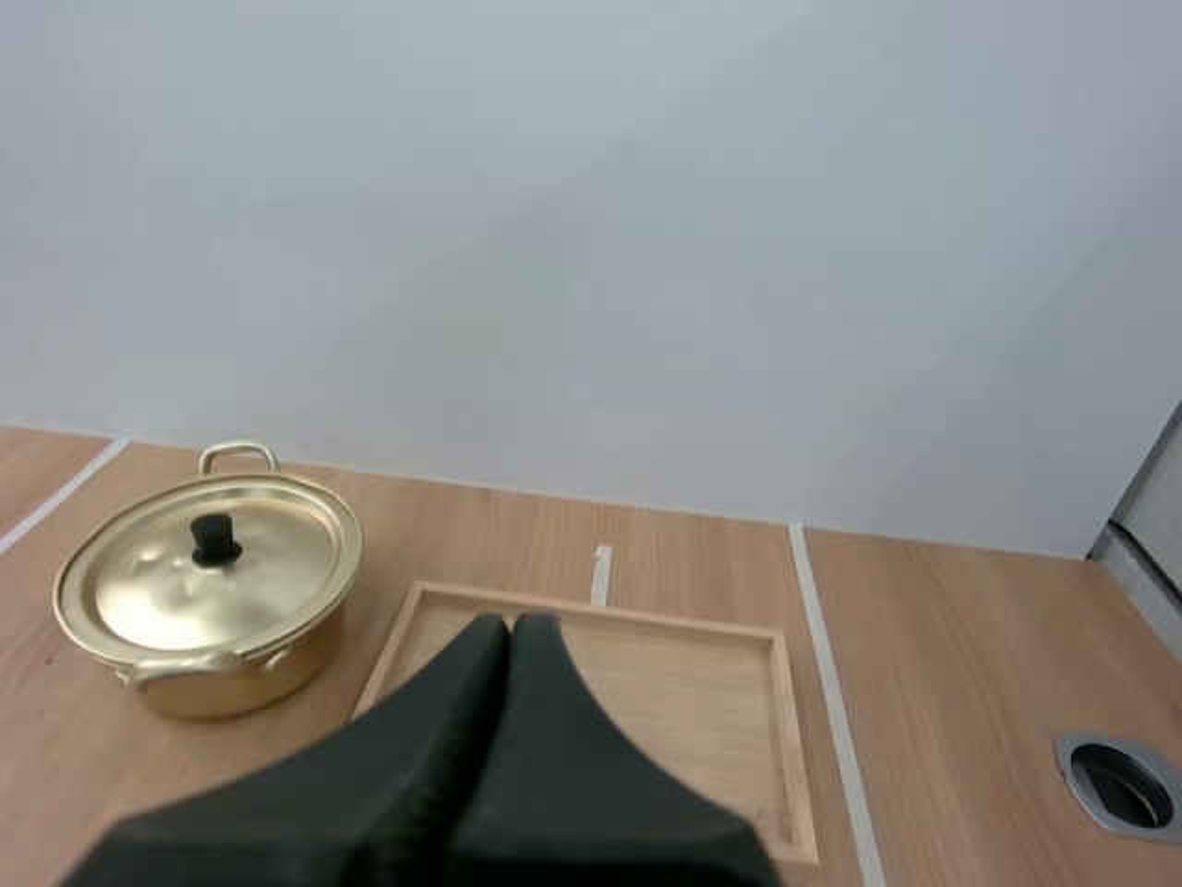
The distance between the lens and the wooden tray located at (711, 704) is 45.3 cm.
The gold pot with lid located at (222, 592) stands 9.9 cm high.
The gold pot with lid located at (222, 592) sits 41.0 cm from the camera.
